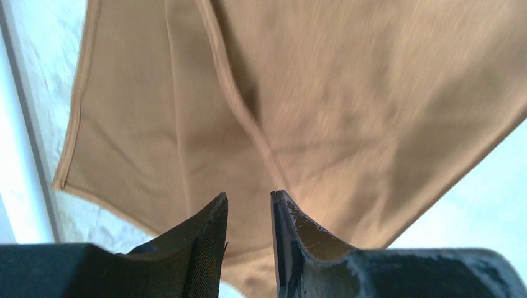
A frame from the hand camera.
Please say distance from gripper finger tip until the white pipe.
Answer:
About 0.205 m.
